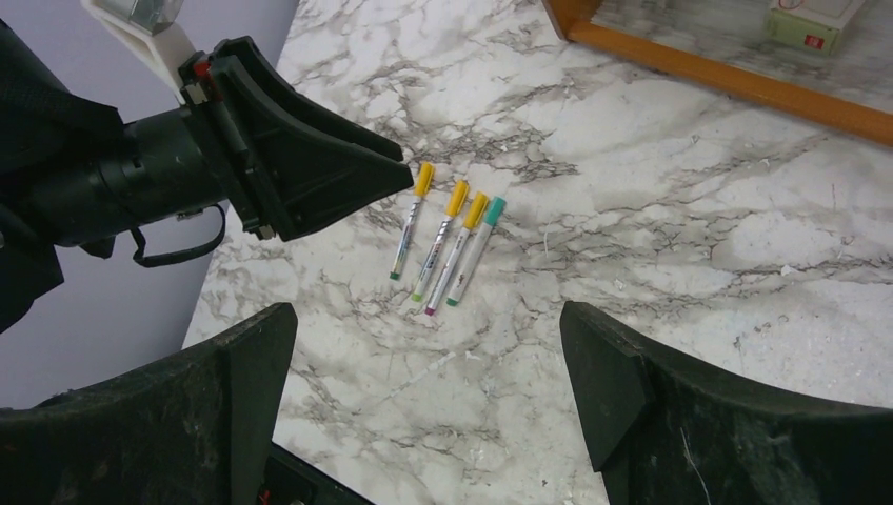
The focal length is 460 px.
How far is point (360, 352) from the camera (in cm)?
52.5
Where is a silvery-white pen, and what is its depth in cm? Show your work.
Pixel: (425, 173)
Edges: (396, 279), (429, 164)
Apparent span = sqrt((429 - 396)^2 + (279 - 164)^2) = 120 px
Actual span ≈ 13.9 cm
Depth = focal length * actual span / apparent span = 460 * 13.9 / 120 = 53.3 cm
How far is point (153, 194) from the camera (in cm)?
24.8
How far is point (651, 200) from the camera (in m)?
0.41
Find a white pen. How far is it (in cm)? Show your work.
Pixel: (460, 192)
Edges: (416, 300), (465, 181)
Apparent span = sqrt((465 - 416)^2 + (300 - 181)^2) = 129 px
Actual span ≈ 14.0 cm
Depth = focal length * actual span / apparent span = 460 * 14.0 / 129 = 49.9 cm
